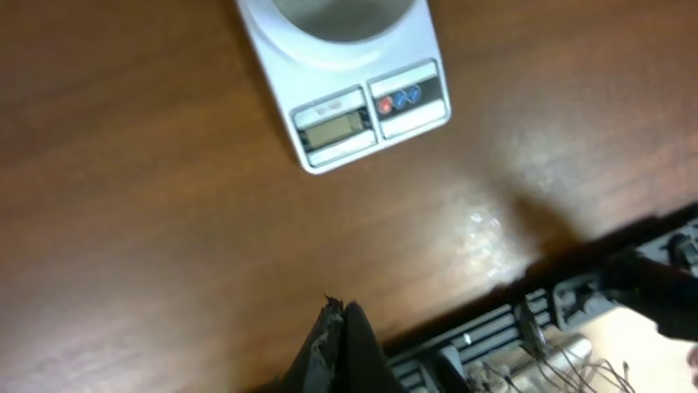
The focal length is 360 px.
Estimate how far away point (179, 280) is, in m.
0.340
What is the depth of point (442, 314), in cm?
41.5
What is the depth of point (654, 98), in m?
0.411
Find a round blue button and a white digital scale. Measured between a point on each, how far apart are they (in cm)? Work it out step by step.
Round blue button: at (412, 92), depth ≈ 32.8 cm
White digital scale: at (350, 55), depth ≈ 29.3 cm
Difference in the image plane ≈ 6.1 cm
Depth difference = 32.8 - 29.3 = 3.5 cm
Straight-line distance = √(difference in the image plane² + depth difference²) = √(6.1² + 3.5²) = 7.0 cm
